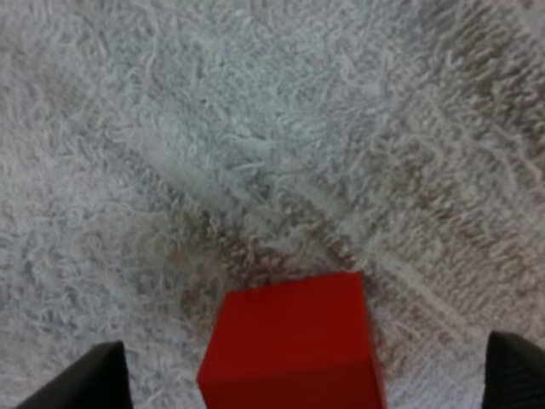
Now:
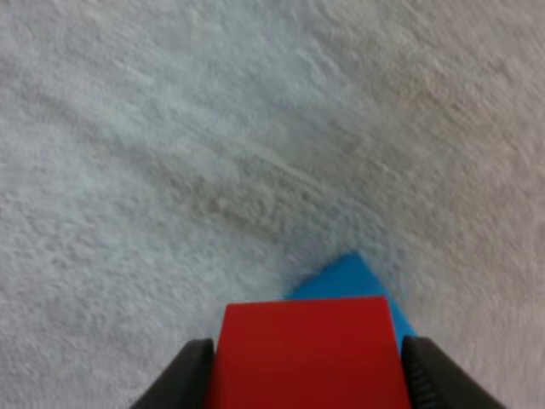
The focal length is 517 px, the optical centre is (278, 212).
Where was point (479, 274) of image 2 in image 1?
out of view
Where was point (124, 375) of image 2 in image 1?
out of view
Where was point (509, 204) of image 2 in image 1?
out of view
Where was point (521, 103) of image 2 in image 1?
out of view
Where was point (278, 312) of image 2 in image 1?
moved
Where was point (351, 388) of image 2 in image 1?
out of view
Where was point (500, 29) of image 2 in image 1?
out of view
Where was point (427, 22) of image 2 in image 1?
out of view
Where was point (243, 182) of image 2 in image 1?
hidden
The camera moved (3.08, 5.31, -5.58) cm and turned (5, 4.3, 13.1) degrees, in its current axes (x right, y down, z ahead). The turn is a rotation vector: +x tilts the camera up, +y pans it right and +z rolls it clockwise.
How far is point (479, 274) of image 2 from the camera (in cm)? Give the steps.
Match in image 1: out of view, so can't triangulate
Depth ≈ 23.5 cm
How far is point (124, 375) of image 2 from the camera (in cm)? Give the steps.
Match in image 1: out of view, so can't triangulate
Depth ≈ 23.8 cm
